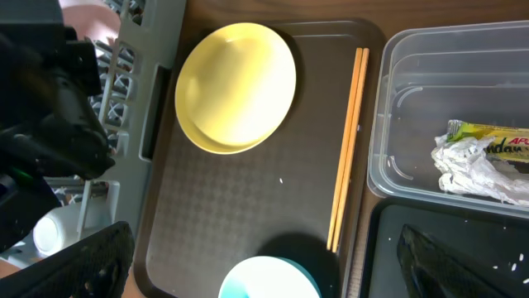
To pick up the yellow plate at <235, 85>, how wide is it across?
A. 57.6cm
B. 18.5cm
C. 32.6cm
B. 18.5cm
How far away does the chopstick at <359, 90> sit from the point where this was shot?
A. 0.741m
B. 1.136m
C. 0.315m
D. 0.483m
C. 0.315m
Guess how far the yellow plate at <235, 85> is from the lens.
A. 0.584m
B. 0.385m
B. 0.385m
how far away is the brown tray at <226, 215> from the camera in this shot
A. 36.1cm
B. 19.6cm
A. 36.1cm
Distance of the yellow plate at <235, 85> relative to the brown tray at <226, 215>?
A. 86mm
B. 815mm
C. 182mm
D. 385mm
C. 182mm
